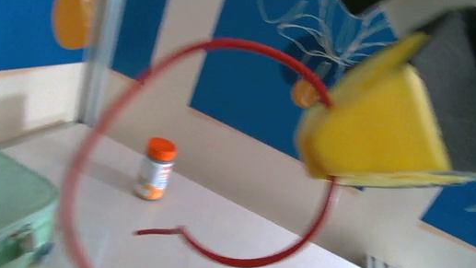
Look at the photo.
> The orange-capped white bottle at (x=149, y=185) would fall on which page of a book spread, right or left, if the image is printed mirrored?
right
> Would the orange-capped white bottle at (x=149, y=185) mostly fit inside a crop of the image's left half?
yes
